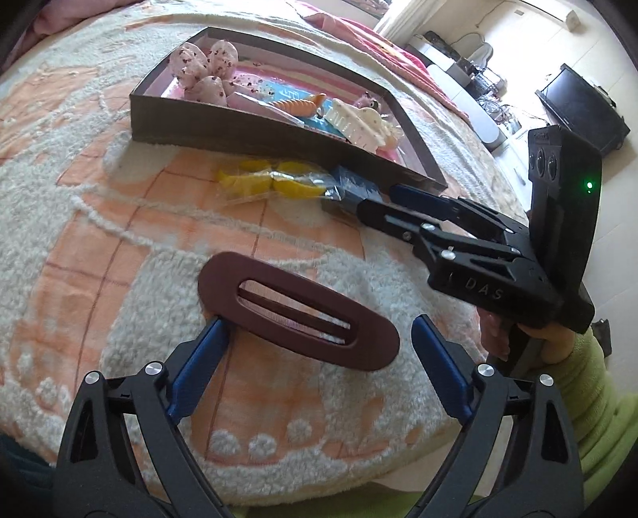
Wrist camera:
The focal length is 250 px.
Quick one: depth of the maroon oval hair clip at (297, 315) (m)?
0.11 meters

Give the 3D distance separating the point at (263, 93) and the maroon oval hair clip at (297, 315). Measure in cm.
20 centimeters

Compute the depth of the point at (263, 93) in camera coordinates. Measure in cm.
19 centimeters

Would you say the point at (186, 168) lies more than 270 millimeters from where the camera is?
No

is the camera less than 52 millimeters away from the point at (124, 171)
No

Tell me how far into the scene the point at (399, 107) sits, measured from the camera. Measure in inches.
12 inches

